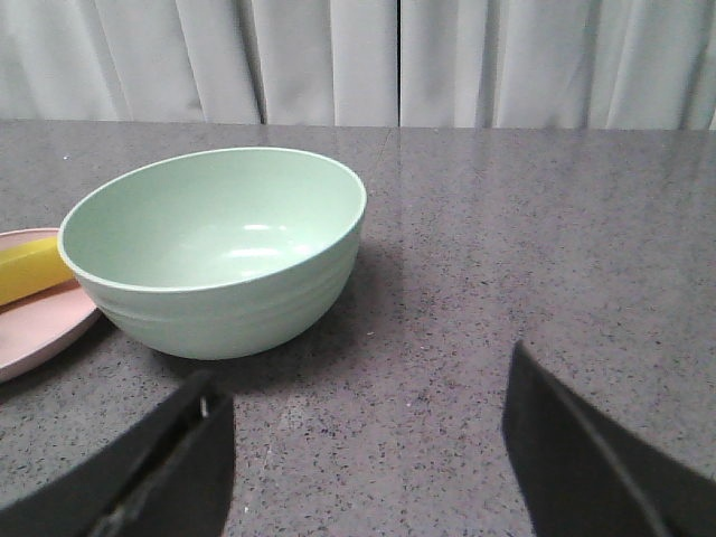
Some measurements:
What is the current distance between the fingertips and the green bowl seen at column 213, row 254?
About 0.365m.
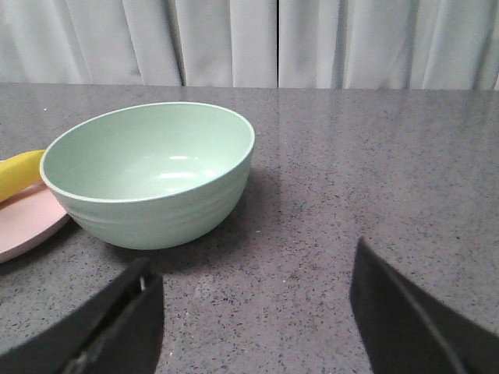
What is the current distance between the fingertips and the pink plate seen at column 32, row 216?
About 0.403m.
